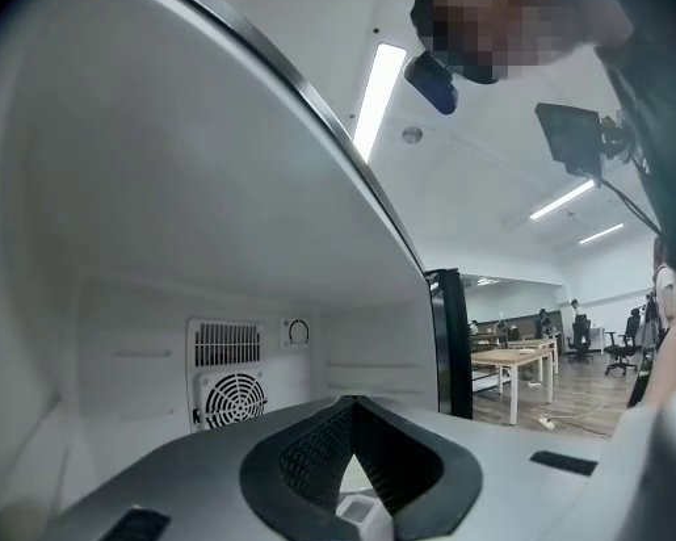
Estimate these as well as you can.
Is a fan grille visible? (yes/no)
yes
